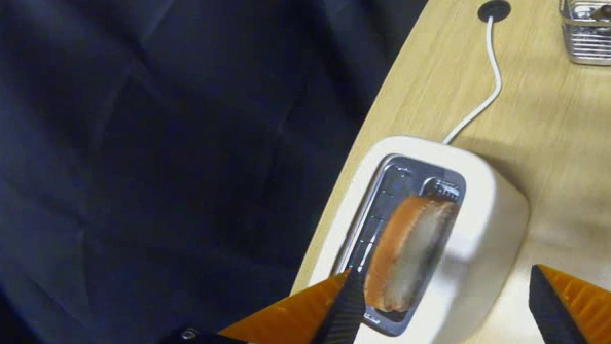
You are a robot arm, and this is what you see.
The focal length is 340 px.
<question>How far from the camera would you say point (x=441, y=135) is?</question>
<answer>43.1 centimeters</answer>
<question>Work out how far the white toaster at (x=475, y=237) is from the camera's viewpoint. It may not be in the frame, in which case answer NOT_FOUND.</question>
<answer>20.8 centimeters</answer>
